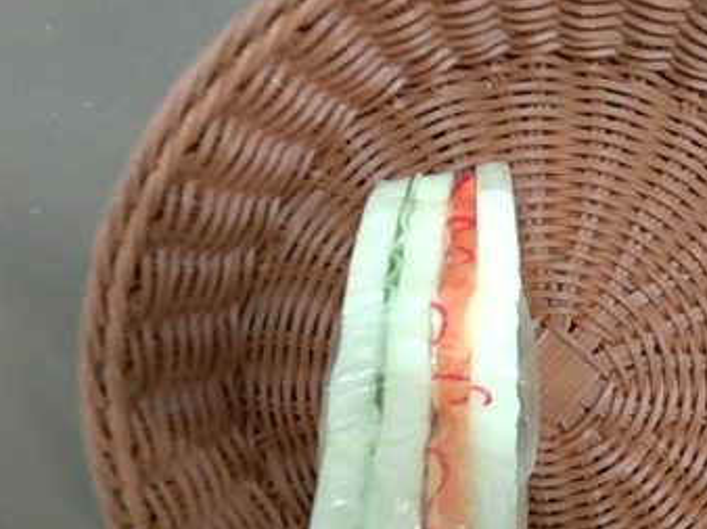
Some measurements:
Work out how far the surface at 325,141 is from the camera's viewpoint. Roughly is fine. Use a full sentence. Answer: The range from the camera to the surface at 325,141 is 0.28 m.
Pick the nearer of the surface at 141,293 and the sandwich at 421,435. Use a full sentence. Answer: Comparing the surface at 141,293 with the sandwich at 421,435, the nearer to the camera is the sandwich at 421,435.
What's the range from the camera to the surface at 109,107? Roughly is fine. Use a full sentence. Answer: The depth of the surface at 109,107 is 0.31 m.
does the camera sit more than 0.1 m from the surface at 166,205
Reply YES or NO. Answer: YES
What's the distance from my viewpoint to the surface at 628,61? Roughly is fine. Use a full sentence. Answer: The camera sees the surface at 628,61 at a depth of 0.27 m.
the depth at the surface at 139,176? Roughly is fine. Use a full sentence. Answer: Along the camera's viewing axis, the surface at 139,176 is 0.26 m out.
